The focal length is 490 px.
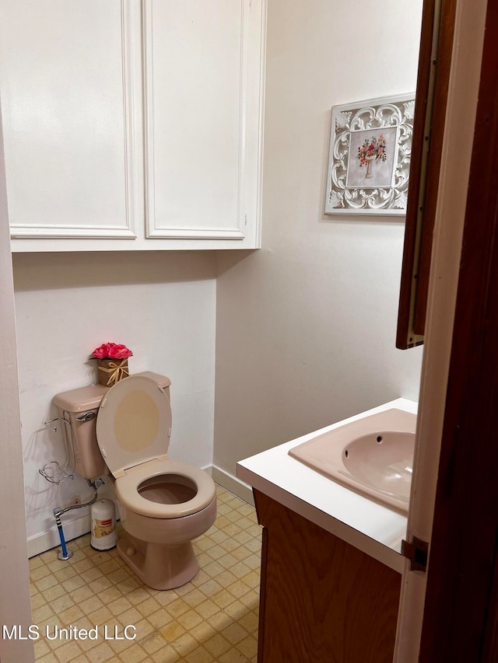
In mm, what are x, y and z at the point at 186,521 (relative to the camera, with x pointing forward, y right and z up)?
(1805, -231, -702)

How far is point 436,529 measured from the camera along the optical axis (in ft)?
1.75

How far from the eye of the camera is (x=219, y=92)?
1955 mm

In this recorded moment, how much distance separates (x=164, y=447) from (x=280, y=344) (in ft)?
2.29

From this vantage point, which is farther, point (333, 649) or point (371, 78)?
point (371, 78)

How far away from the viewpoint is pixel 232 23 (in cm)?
194

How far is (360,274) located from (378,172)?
37cm

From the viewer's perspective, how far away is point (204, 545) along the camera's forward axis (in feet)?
7.25

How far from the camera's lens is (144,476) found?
2.04 m

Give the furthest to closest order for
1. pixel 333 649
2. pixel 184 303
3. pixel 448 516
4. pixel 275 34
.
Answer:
pixel 184 303
pixel 275 34
pixel 333 649
pixel 448 516

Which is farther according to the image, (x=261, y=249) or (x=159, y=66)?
(x=261, y=249)

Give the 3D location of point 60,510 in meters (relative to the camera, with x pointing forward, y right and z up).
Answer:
(2.11, -0.81, -0.77)

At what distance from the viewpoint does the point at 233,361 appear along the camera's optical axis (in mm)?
2486

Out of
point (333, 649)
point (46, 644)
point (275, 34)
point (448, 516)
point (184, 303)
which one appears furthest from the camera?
point (184, 303)

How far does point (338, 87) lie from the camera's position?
5.98 ft

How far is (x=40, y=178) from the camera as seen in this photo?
5.04 ft

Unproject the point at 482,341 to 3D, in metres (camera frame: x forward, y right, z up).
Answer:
(0.47, 0.22, -0.01)

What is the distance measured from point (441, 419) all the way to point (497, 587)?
173 mm

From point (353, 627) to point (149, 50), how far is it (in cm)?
184

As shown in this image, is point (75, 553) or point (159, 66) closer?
point (159, 66)

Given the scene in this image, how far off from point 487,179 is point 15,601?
1140mm

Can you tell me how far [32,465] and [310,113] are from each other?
1.82 meters

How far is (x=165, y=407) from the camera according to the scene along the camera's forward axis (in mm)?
2180
